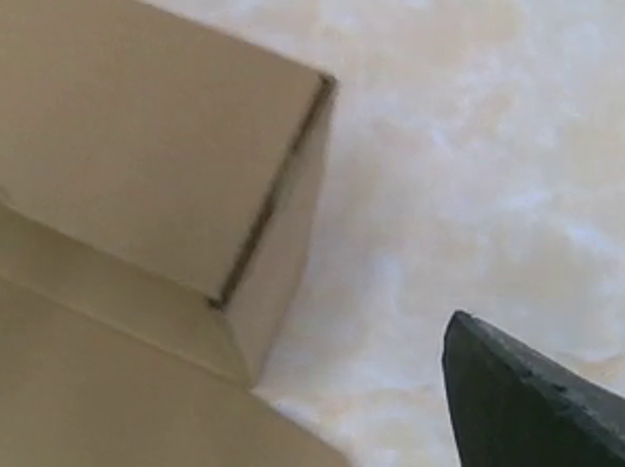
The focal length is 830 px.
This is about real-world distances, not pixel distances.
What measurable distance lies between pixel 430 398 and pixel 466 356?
8.58 inches

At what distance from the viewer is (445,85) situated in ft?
1.296

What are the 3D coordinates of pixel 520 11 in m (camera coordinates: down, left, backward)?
(-0.107, -0.100, -0.408)

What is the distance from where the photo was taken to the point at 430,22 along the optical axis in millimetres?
404

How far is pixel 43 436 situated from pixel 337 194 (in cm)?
16.6

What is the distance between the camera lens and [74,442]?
339 mm

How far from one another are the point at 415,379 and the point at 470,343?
220mm

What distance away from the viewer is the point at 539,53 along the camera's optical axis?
402 mm

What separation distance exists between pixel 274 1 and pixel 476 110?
0.364ft

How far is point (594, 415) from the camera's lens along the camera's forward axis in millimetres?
102

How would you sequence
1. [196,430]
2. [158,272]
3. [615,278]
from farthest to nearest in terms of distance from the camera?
[615,278]
[196,430]
[158,272]

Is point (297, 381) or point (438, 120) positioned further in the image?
point (438, 120)

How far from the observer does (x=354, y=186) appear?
14.90 inches

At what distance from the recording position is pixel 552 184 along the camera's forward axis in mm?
383

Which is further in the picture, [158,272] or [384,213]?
[384,213]

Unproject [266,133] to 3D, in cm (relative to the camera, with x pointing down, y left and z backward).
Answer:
(-2.3, 1.1, -18.7)

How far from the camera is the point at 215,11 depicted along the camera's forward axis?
15.81 inches

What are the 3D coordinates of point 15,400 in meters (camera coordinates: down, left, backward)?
(0.072, 0.127, -0.343)

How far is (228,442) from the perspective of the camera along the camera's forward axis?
343 mm

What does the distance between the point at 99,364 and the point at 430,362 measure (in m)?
0.141

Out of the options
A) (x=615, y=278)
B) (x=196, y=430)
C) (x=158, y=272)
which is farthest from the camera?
(x=615, y=278)

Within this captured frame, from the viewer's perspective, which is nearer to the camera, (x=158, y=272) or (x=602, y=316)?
(x=158, y=272)

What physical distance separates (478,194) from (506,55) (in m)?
0.072
